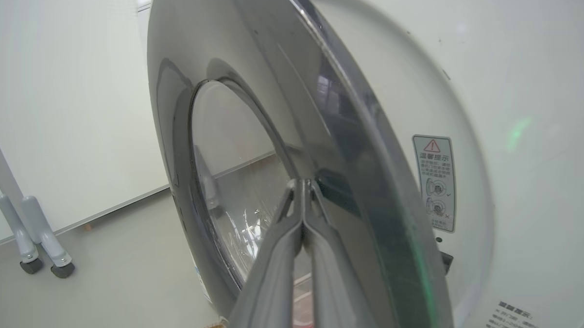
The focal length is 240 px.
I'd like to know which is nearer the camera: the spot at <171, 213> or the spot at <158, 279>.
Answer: That would be the spot at <158, 279>.
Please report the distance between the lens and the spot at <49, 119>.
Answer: Approximately 70.5 centimetres.
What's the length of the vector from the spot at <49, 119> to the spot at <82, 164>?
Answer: The distance is about 16.9 centimetres.
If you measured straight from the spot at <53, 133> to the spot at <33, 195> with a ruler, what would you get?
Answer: Close to 21.1 centimetres.
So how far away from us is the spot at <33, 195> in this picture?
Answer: Close to 72.2 centimetres.
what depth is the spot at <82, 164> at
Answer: 80.4 centimetres, roughly.
